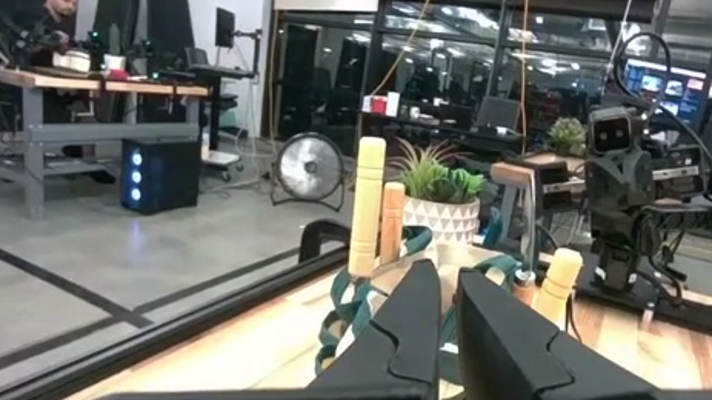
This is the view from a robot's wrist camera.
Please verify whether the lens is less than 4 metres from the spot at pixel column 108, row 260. Yes.
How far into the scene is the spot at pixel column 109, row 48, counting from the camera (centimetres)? 356.8 centimetres.
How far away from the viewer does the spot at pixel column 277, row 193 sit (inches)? 175.3 inches.
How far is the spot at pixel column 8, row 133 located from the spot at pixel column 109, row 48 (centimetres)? 84.2 centimetres.
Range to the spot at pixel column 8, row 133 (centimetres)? 316.8 centimetres.
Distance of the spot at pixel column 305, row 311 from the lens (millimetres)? 587 millimetres.
